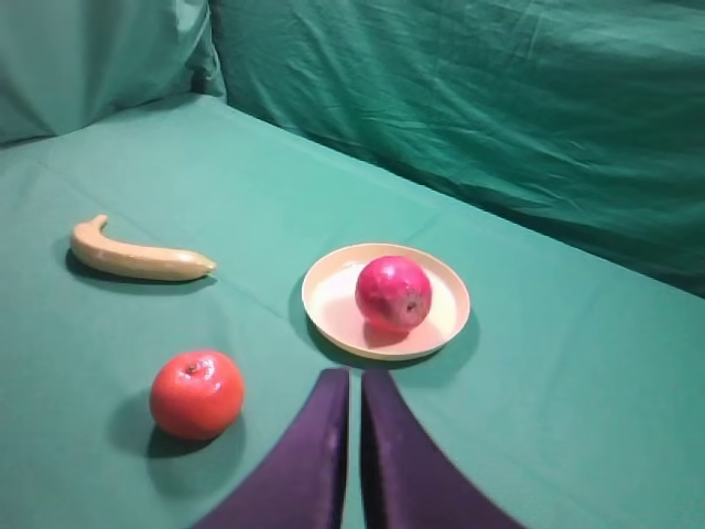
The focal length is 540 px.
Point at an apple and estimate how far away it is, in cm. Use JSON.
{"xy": [393, 294], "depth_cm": 52.7}
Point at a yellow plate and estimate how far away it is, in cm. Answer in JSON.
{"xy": [328, 309], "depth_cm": 59.9}
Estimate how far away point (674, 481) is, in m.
0.462
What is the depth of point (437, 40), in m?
0.762
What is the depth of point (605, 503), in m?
0.441
